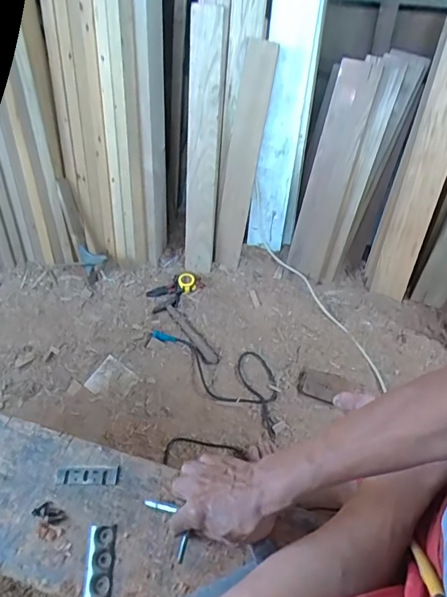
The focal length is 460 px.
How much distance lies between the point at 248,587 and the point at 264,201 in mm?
1239

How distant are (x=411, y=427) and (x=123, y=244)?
129.2 centimetres

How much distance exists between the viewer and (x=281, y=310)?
1469mm

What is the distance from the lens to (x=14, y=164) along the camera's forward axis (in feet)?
4.553

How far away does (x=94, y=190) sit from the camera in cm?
144.8

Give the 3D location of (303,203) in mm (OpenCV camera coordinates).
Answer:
(261, -310, 1503)

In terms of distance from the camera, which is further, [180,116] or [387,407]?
[180,116]

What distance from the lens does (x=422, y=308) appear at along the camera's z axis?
1.456 m

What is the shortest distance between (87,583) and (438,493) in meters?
0.423

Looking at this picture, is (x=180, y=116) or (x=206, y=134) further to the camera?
(x=180, y=116)

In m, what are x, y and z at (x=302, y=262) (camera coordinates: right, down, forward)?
(0.271, -0.124, 1.582)

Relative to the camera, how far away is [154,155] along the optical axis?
1.373 meters

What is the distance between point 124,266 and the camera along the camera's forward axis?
158.1 cm

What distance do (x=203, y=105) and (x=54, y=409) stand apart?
3.159 feet

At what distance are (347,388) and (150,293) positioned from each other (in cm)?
69.0

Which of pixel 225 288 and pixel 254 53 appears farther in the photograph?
pixel 225 288

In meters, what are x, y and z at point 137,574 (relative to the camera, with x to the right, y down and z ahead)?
(-0.102, 0.327, 0.537)

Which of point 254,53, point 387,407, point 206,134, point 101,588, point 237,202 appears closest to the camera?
point 387,407

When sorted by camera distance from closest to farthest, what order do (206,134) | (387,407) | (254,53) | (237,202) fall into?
(387,407) < (254,53) < (206,134) < (237,202)

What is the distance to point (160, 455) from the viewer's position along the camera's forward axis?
123.5 cm

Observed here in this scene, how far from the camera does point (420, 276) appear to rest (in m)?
1.371

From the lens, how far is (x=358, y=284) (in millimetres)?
1529

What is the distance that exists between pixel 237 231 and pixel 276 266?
184 millimetres
